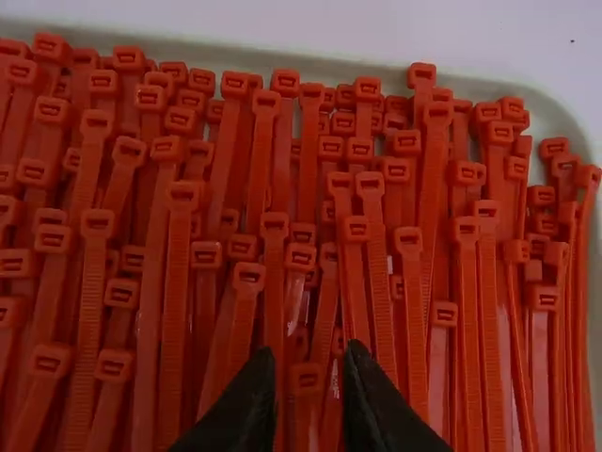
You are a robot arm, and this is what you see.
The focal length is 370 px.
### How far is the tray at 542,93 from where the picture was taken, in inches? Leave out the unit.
5.6

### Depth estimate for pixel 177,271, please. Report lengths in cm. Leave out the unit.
10.3

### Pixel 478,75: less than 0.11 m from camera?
no

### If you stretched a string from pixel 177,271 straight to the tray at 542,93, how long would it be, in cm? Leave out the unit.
15.0

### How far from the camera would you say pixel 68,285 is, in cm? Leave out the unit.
10.3

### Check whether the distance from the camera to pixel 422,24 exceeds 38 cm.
no

